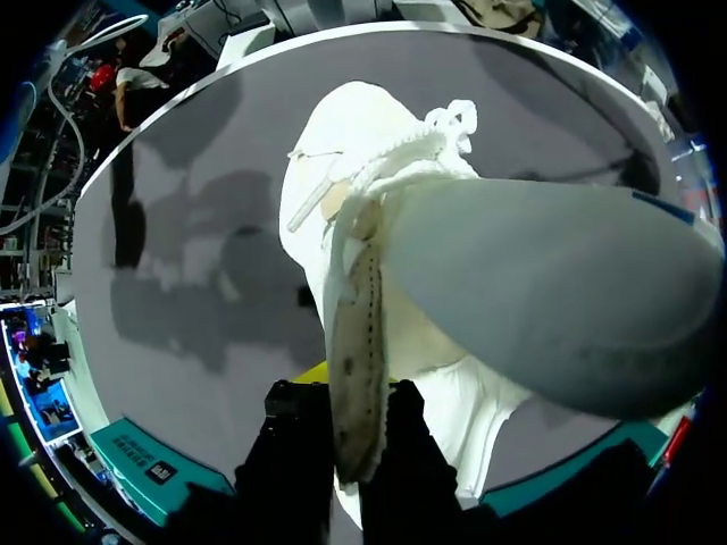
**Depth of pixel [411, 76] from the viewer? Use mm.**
That's 187 millimeters.

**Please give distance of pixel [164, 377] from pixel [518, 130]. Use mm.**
Straight line: 549 millimeters.

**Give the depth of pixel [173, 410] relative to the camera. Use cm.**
Roughly 24.8 centimeters.

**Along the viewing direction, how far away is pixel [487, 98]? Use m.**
Its depth is about 0.176 meters.

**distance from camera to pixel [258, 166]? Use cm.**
It's roughly 21.2 centimeters from the lens.

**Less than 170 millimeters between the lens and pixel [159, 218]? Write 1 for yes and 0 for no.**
0

